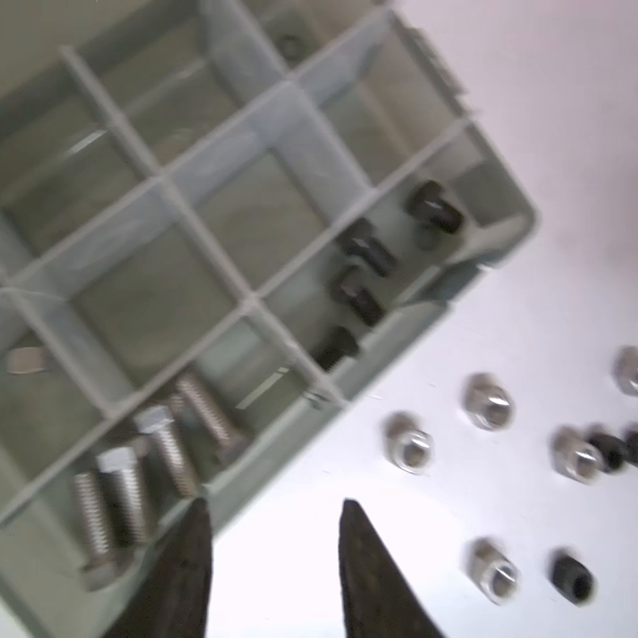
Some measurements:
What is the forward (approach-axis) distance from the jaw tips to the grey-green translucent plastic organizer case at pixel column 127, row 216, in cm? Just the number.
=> 9.6
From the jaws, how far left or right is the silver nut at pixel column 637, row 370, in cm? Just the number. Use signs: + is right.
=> 23.9
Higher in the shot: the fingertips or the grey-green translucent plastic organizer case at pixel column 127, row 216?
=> the grey-green translucent plastic organizer case at pixel column 127, row 216
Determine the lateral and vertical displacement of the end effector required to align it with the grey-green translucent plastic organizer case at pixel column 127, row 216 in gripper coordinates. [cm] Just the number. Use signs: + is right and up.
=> -6.5, 5.5
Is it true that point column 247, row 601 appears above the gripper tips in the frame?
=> no
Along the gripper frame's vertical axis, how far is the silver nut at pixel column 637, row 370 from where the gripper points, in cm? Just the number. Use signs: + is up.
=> -4.8
